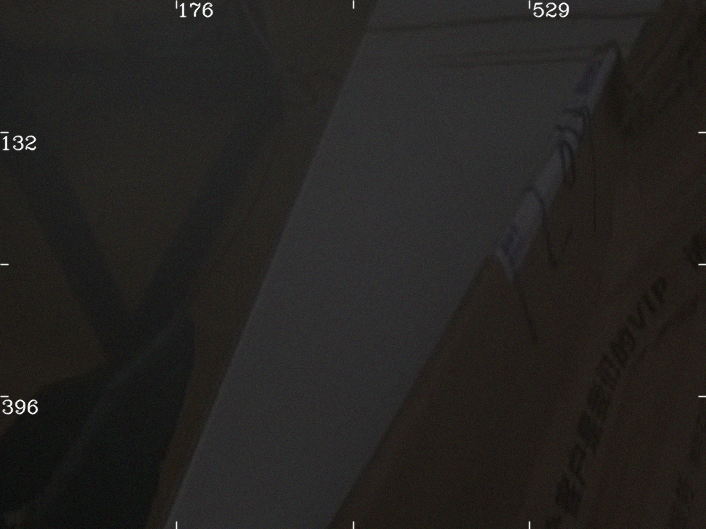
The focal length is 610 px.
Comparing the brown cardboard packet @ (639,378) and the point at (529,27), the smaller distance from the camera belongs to the brown cardboard packet @ (639,378).
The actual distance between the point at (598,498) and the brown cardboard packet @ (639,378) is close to 0.03 metres.
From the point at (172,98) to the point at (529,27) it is 1.68 metres.
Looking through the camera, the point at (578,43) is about 0.32 metres away.
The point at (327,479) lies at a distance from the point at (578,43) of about 0.22 metres.
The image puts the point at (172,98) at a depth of 1.86 metres.
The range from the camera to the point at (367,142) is 0.30 metres.
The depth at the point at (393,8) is 0.37 metres.
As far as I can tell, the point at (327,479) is 0.20 metres from the camera.
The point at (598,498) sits 0.15 metres from the camera.
